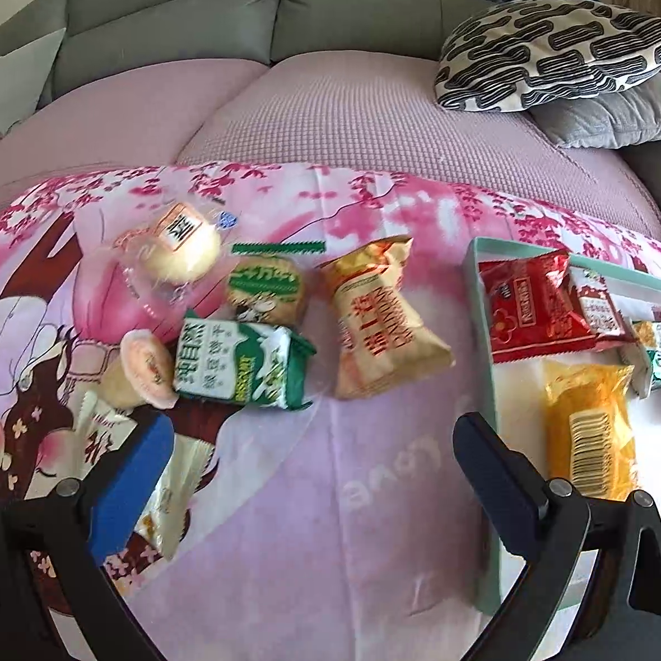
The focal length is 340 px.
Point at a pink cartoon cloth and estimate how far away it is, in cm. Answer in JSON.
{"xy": [333, 535], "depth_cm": 14.3}
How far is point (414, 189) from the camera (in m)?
0.281
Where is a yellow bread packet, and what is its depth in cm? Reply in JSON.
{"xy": [389, 348], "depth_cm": 16.0}
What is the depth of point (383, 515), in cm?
14.8
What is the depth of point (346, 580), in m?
0.130
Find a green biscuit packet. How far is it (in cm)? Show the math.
Location: (227, 361)
Opposite edges: (176, 351), (305, 373)
Apparent size = √((305 - 176)² + (373 - 351)²) = 131 px
Physical size ≈ 7.1 cm
Distance from the camera = focal length · physical size / apparent size = 340 · 7.1 / 131 = 18.4 cm
